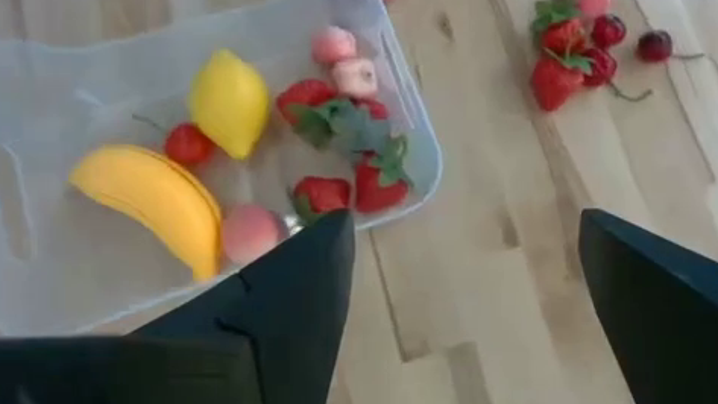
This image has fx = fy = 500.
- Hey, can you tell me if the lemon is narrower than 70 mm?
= yes
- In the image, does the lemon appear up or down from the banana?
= up
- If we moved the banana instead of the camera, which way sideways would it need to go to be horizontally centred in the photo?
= right
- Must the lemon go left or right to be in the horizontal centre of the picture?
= right
